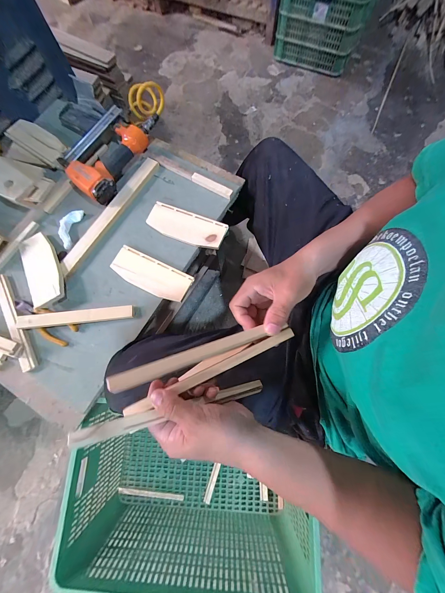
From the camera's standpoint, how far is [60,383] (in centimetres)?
45.6

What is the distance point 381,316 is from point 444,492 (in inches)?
5.43

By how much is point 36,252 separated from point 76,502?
0.678 metres

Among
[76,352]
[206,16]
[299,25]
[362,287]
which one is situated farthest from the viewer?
[206,16]

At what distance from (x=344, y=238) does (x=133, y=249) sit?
1.385ft

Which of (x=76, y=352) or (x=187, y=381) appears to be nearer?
(x=187, y=381)

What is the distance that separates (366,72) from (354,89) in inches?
5.81

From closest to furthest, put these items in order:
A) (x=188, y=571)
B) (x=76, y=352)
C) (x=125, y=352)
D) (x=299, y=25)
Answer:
(x=125, y=352)
(x=76, y=352)
(x=188, y=571)
(x=299, y=25)

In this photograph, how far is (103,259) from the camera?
0.509 metres

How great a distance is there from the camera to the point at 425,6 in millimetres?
1200

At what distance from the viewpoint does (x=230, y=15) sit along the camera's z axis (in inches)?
49.56

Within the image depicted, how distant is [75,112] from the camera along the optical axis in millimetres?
636

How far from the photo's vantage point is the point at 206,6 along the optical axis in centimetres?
130.9

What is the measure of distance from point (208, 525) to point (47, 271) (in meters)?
0.857

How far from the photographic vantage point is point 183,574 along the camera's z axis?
1.780 feet

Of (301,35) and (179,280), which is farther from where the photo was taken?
(301,35)

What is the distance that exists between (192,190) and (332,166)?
0.915 m

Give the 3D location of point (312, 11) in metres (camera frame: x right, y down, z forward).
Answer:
(0.403, -1.276, 1.010)

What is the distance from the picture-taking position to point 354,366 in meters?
0.246

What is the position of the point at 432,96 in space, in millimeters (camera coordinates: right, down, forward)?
(1099, -1049, 1184)

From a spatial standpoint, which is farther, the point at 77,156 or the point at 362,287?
the point at 77,156

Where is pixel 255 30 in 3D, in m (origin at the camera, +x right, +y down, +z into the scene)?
(0.182, -1.480, 1.254)

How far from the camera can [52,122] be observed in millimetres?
638
